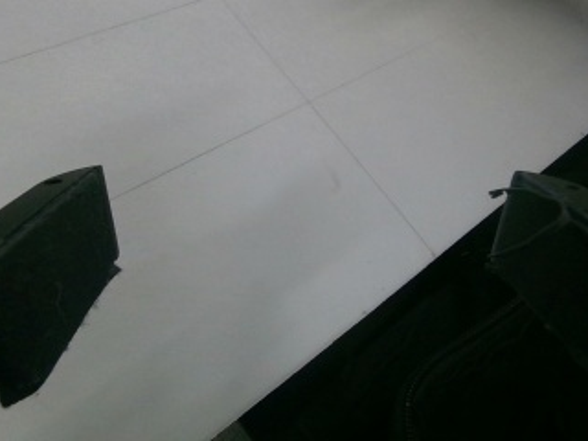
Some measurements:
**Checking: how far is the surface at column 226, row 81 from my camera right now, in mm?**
216 millimeters

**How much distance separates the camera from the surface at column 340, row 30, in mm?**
254 millimeters

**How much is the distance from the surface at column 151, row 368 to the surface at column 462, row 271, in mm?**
162 millimeters

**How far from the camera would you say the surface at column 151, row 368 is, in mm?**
152 millimeters

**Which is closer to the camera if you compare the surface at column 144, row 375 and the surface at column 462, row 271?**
The surface at column 144, row 375

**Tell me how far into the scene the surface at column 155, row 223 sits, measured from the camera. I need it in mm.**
175 millimeters

